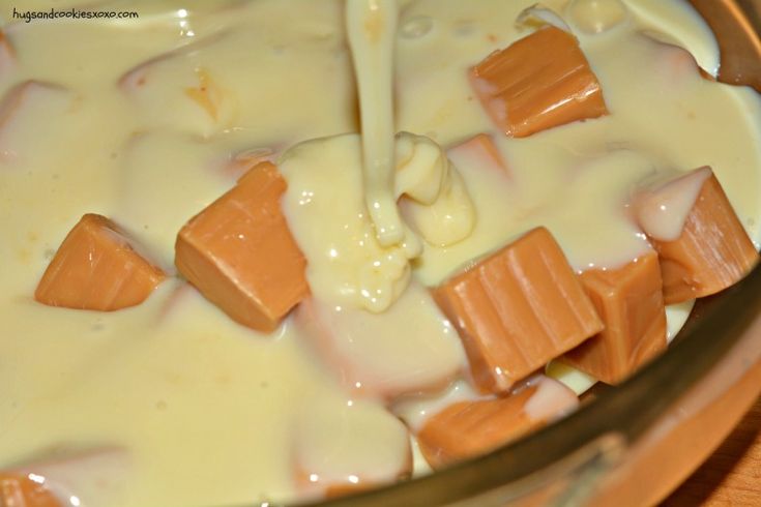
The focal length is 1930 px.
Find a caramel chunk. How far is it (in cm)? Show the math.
Position in the image: (518, 310)
Endpoints: (468, 358), (567, 263)
Size in pixels = √((567 - 468)² + (358 - 263)²) = 137 px
Real size ≈ 1.9 cm
Distance from the camera = focal length × real size / size in pixels = 1930 × 1.9 / 137 = 26.8 cm
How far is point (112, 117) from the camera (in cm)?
31.0
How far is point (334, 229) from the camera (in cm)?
27.1
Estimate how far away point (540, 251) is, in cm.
26.7
